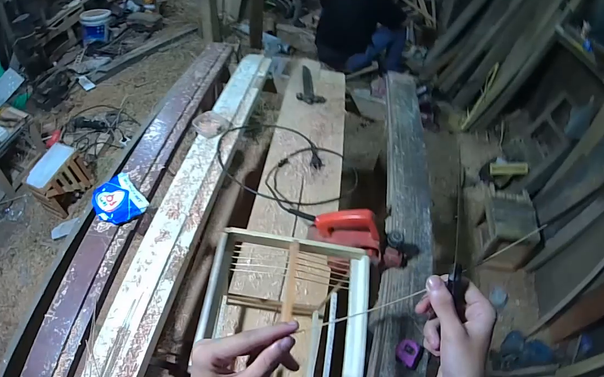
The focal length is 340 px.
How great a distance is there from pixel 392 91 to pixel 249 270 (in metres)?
1.03

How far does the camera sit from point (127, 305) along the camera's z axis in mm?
699

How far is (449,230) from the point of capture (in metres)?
1.67

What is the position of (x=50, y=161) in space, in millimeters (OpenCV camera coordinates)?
(-1211, -151, 1318)

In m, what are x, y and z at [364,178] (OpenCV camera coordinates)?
(0.336, -0.057, 1.801)

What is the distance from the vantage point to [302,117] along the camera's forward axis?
1.21 metres

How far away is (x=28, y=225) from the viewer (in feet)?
4.57

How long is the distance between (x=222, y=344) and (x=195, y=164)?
81.7cm

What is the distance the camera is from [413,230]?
3.119 feet

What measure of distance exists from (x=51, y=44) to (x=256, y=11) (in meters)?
1.98

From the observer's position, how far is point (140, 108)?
2.12 m

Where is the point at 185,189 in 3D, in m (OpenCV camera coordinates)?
(-0.336, 0.001, 0.940)

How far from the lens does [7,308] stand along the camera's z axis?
1.06 metres

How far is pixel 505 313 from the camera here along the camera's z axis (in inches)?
52.60

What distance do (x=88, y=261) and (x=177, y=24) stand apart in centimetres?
291.3

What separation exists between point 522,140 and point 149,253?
2.30 meters

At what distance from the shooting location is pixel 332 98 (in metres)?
1.30

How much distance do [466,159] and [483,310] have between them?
193.2 cm
